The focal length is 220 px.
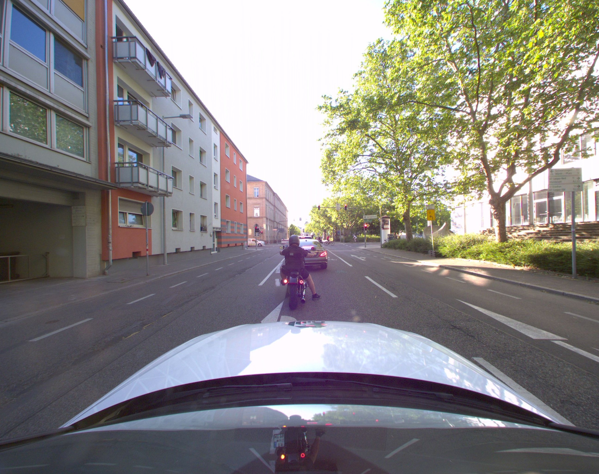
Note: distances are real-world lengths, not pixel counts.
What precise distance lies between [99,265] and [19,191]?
3415 mm

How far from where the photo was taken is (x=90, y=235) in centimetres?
905

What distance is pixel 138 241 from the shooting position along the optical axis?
445 inches

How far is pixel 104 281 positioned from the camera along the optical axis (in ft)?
28.3

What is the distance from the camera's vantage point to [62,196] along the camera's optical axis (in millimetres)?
8553

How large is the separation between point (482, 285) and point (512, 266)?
13.9 ft

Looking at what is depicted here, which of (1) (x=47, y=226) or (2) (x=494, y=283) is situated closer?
(2) (x=494, y=283)

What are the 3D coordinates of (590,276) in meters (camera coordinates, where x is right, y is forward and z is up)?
(8.93, 6.98, -1.25)

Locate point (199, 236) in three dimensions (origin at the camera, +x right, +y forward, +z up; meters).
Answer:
(-8.24, 17.70, -0.08)

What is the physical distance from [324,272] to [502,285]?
5.90 m

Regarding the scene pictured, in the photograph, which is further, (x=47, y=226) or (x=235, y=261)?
(x=235, y=261)

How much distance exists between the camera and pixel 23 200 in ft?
24.1

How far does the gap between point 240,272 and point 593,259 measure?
1266 cm

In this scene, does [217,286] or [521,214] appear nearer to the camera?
[217,286]

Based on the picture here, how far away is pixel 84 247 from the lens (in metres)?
8.88

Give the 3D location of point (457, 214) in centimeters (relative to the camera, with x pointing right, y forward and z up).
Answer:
(2241, 3262, 304)

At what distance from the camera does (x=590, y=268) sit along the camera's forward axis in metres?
6.99

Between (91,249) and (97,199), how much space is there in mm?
2072

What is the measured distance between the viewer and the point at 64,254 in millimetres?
9042

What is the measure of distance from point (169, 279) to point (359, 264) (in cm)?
903

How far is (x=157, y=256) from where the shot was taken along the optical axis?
1295cm

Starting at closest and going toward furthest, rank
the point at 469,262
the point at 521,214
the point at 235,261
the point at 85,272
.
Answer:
the point at 85,272
the point at 469,262
the point at 235,261
the point at 521,214

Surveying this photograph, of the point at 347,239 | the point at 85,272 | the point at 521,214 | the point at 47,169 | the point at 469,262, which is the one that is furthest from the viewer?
the point at 347,239
